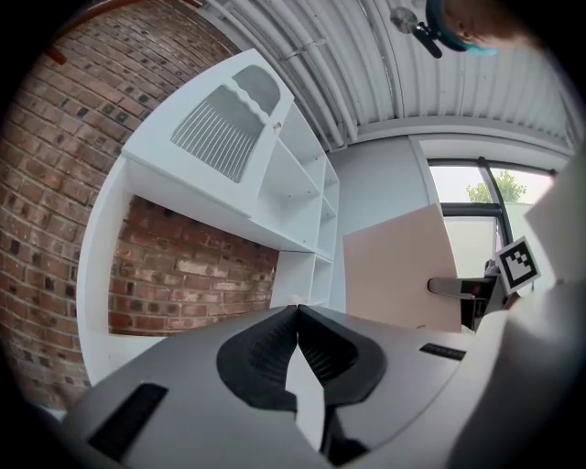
Query: The point at [311, 148] — depth? Round it.
Result: Approx. 0.78 m.
Query: Is the gap between the camera and the point at [389, 187] smaller than 3 m? (Y/N)
Result: Y.
Query: What depth does the camera see the point at [202, 223] at? Round it.
Result: Approx. 0.51 m.
Query: Estimate how far from the lens the point at [354, 133] is. Round it.
Result: Approx. 1.14 m.
